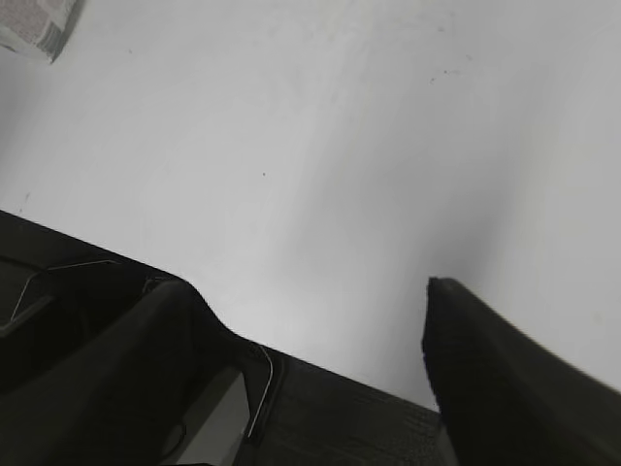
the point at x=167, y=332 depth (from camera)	10 centimeters
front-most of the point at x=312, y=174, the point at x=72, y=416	the point at x=72, y=416
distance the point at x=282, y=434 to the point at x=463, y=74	95 centimeters
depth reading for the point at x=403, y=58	35 centimeters
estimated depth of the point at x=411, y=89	35 centimeters
